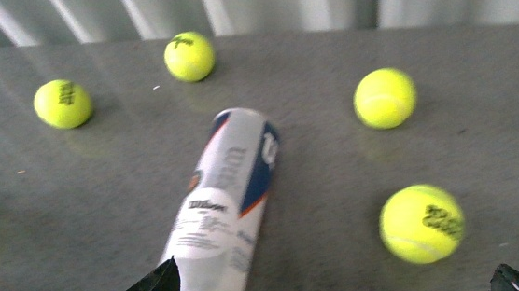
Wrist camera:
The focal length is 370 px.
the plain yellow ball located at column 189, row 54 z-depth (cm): 52.3
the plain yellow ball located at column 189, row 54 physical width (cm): 6.9
